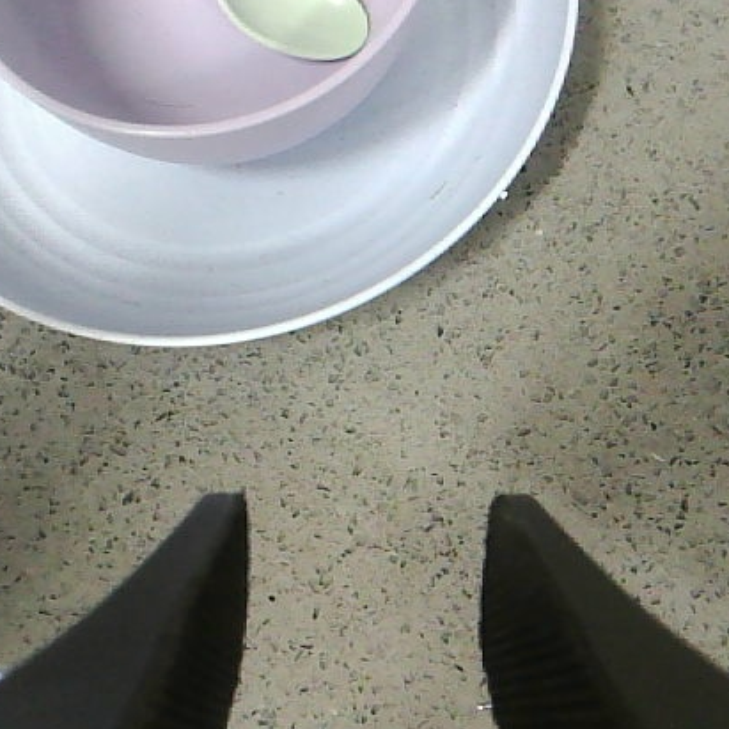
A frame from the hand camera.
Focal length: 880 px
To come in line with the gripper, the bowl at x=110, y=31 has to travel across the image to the right.
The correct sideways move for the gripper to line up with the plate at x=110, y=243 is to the left.
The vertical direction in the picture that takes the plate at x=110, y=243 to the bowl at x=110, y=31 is up.
